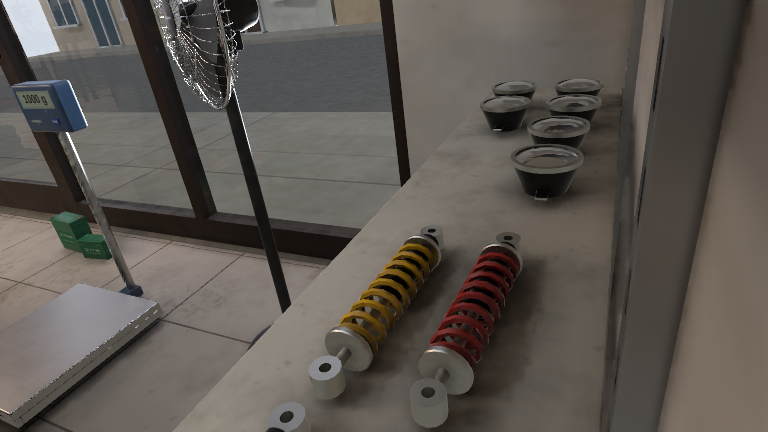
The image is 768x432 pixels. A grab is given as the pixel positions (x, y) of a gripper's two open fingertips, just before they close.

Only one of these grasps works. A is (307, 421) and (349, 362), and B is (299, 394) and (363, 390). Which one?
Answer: B

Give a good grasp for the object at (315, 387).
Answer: [[303, 383], [360, 395]]

